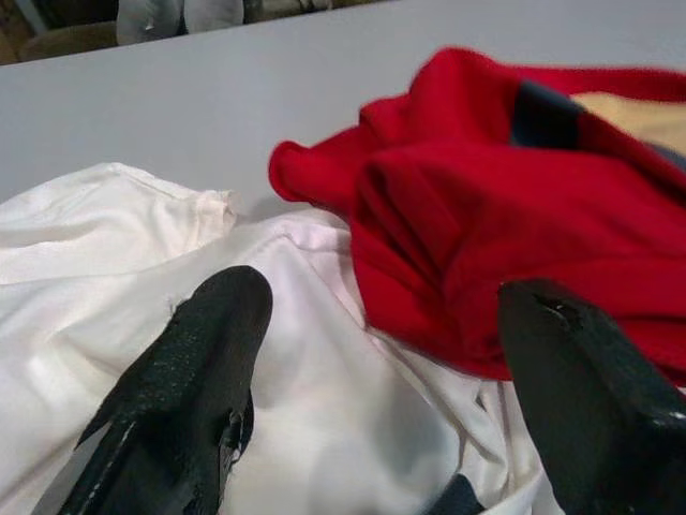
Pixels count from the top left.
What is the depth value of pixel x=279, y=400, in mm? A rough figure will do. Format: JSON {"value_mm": 132}
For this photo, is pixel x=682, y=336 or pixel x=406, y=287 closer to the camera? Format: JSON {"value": "pixel x=682, y=336"}
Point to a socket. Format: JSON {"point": null}
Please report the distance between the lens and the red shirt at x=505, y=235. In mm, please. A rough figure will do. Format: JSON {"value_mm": 124}
